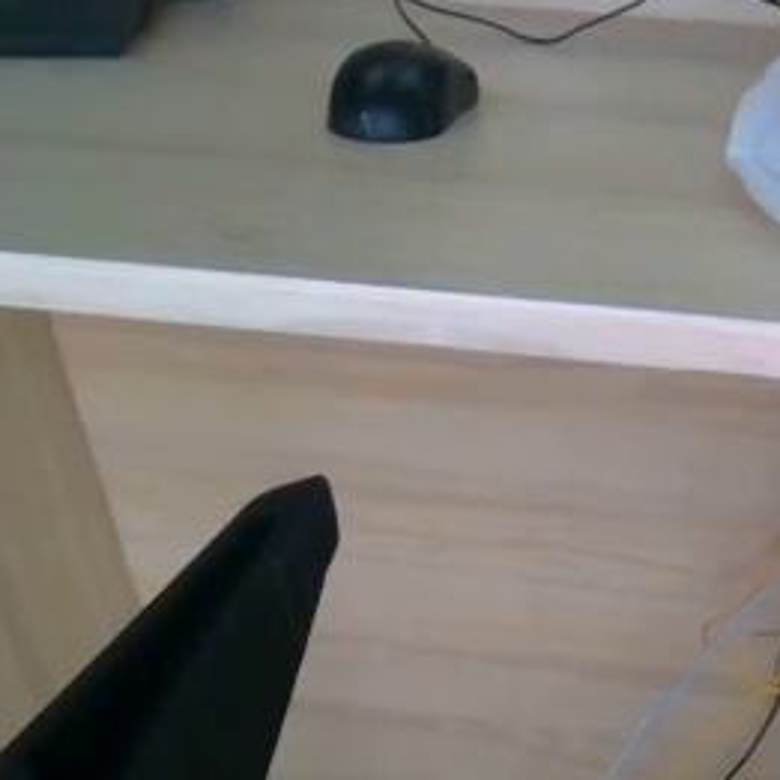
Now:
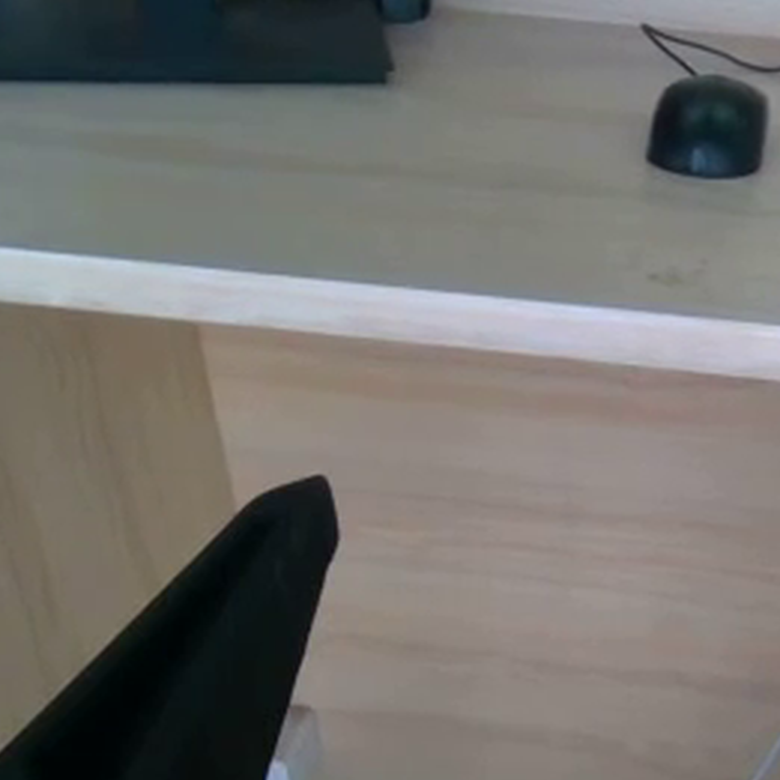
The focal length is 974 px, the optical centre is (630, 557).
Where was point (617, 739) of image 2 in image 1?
[503, 724]
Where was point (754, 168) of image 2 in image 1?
[437, 132]
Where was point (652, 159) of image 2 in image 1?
[331, 125]
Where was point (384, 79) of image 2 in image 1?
[120, 51]
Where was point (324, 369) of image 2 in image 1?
[175, 352]
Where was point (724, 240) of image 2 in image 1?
[330, 200]
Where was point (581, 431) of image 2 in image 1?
[433, 414]
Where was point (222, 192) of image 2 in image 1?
out of view
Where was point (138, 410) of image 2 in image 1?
out of view
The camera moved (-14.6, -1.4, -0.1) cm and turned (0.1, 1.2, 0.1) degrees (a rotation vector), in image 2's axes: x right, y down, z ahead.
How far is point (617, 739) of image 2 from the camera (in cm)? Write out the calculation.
Same point in image 1: (503, 724)
Lens distortion: small
With the camera's turn undone = (503, 724) rotated by (-0.1, -1.2, -0.1) degrees = (482, 726)
Disparity in x = 482 - 617 = -135 px
Pixels from centre = 482 - 630 = -148 px
Depth = (focal length × move right - pixels from centre × move ahead) / disparity = (974 × (-14.6) - (-148) × (-0.1)) / (-135) = (-14220.4 - 14.8) / (-135) = -14235.2 / (-135) = 105.4 cm
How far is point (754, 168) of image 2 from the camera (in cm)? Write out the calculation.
Same point in image 1: (437, 132)
Lens distortion: small
With the camera's turn undone = (437, 132) rotated by (-0.1, -1.2, -0.1) degrees = (415, 133)
Disparity in x = 415 - 754 = -339 px
Pixels from centre = 415 - 630 = -215 px
Depth = (focal length × move right - pixels from centre × move ahead) / disparity = (974 × (-14.6) - (-215) × (-0.1)) / (-339) = (-14220.4 - 21.5) / (-339) = -14241.9 / (-339) = 42.0 cm
